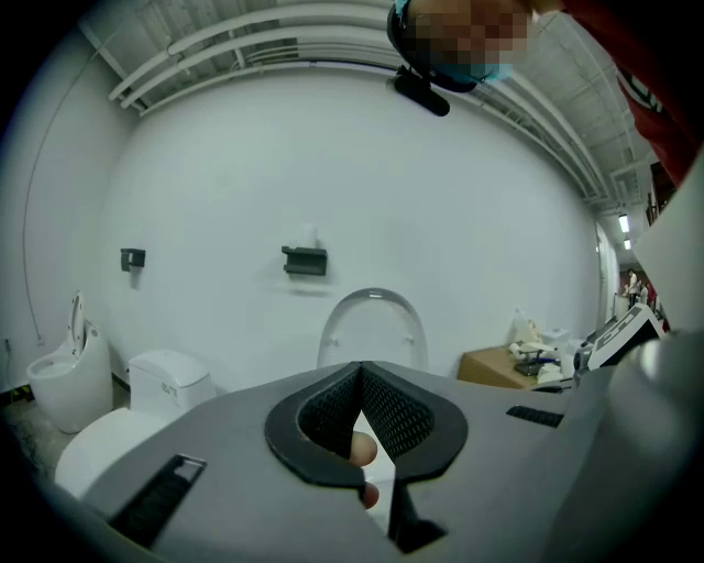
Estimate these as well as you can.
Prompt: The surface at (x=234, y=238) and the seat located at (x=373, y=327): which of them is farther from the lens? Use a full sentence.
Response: Out of the surface at (x=234, y=238) and the seat located at (x=373, y=327), the one further from the camera is the surface at (x=234, y=238).

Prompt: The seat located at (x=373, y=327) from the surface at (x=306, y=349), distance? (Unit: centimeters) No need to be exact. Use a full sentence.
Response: In the real scene, the seat located at (x=373, y=327) and the surface at (x=306, y=349) are separated by 34 cm, point to point.

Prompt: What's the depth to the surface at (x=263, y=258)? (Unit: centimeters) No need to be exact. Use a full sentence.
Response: Measured from the camera, the surface at (x=263, y=258) is 65 cm away.

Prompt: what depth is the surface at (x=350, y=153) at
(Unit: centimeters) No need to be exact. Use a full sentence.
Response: The distance between the camera and the surface at (x=350, y=153) comes out to 71 cm.

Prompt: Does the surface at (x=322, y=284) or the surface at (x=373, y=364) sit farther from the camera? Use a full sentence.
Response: From the camera's viewpoint, the farther of the surface at (x=322, y=284) and the surface at (x=373, y=364) is the surface at (x=322, y=284).

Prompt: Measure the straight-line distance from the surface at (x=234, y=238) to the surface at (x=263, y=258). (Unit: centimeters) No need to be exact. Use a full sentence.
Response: The surface at (x=234, y=238) and the surface at (x=263, y=258) sit about 18 cm from each other.

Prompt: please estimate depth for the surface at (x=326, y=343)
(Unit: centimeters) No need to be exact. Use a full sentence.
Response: The z-distance from the camera to the surface at (x=326, y=343) is 47 cm.

